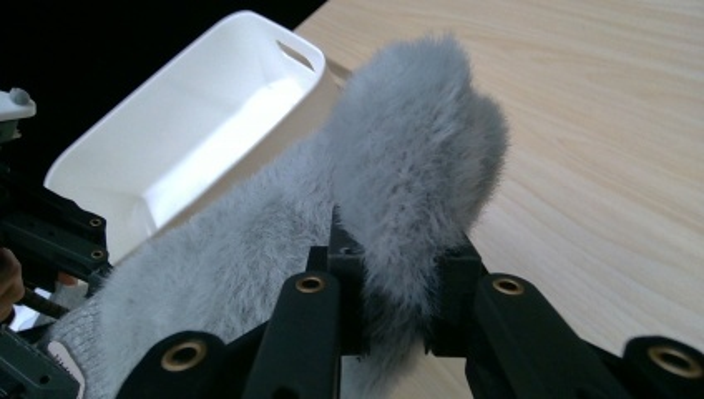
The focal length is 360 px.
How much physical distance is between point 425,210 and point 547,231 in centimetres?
21.7

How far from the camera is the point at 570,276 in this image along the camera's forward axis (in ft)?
0.780

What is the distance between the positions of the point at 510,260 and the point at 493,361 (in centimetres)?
22.1

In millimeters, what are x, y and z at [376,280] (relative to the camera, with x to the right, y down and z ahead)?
(5, 17, 78)

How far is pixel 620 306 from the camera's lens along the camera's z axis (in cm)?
22.0

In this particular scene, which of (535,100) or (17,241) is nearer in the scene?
(17,241)

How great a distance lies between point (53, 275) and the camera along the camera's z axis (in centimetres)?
20.4

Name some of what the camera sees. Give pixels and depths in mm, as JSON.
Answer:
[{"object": "mitten", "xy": [402, 143], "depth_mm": 84}]

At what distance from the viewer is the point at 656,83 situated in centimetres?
28.3

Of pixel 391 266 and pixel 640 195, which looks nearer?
pixel 391 266

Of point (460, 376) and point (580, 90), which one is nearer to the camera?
point (460, 376)

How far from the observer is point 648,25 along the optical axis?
31.2 centimetres

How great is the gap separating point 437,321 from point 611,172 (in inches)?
10.02

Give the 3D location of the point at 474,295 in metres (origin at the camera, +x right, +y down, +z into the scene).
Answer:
(0.026, 0.020, 0.077)

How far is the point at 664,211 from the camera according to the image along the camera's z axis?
0.237 metres

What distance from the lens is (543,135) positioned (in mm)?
296

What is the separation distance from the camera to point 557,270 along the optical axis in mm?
243

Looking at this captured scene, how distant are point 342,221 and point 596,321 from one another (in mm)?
214
